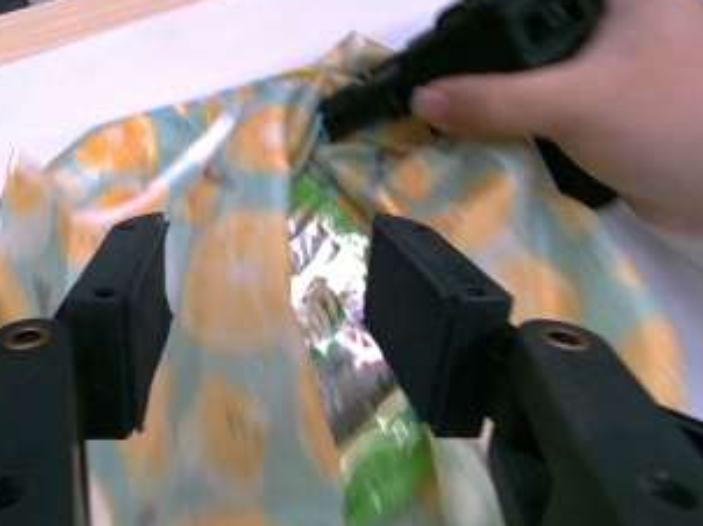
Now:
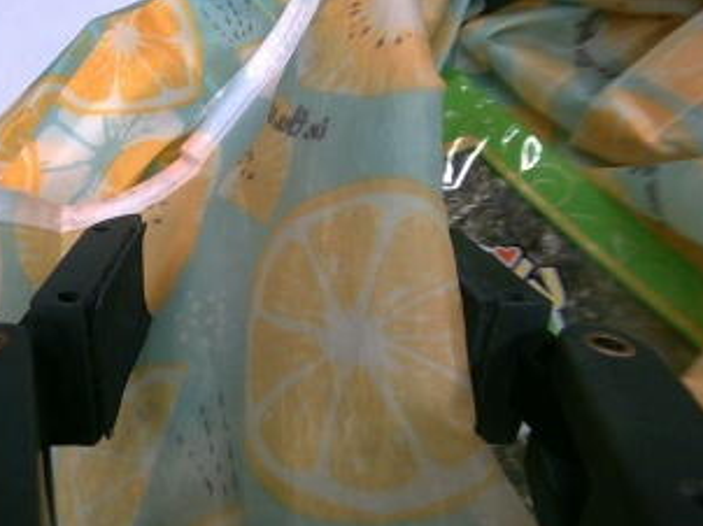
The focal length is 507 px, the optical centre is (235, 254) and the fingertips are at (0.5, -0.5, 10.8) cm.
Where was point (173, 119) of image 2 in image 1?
[138, 181]
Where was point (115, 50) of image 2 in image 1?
[110, 139]
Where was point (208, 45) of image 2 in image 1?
[162, 145]
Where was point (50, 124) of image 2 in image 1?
[66, 166]
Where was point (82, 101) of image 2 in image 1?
[88, 159]
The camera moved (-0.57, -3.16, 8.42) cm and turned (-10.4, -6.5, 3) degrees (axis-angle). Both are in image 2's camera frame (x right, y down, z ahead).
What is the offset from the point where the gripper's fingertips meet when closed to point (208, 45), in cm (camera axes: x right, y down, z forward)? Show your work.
Same point in image 1: (162, 145)
Lens distortion: small
Without the rotation = (162, 145) rotated by (10.4, 6.5, -3) degrees = (209, 48)
Disparity in y = 48 - 45 = 3 px, too small to triangulate
Estimated depth ≈ 14.0 cm
Right of the camera = (x - centre x) × depth / focal length = (208 - 235) × 14.0 / 507 = -0.7 cm
Down from the camera = (y - centre y) × depth / focal length = (45 - 254) × 14.0 / 507 = -5.8 cm
Offset = (right, down, depth) - fingertips = (-0.7, -5.8, 14.0) - (0.5, -0.5, 10.8) = (-1.2, -5.3, 3.2) cm
Is that point where the fingertips would close? no
